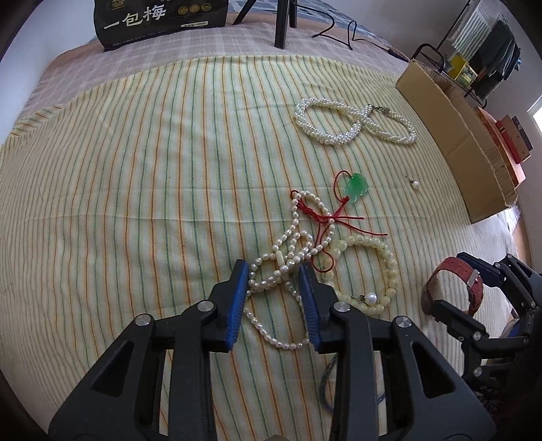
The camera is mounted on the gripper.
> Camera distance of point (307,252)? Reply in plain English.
About 128 mm.
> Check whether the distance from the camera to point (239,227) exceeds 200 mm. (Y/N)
N.
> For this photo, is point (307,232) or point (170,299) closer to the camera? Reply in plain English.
Point (170,299) is in front.
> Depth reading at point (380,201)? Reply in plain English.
It's 154 mm away.
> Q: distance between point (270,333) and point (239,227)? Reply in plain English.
They're about 67 mm apart.
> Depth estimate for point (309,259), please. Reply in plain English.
It's roughly 127 mm from the lens.
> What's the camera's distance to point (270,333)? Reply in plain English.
About 108 mm.
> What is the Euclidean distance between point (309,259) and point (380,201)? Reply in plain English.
Around 80 mm.
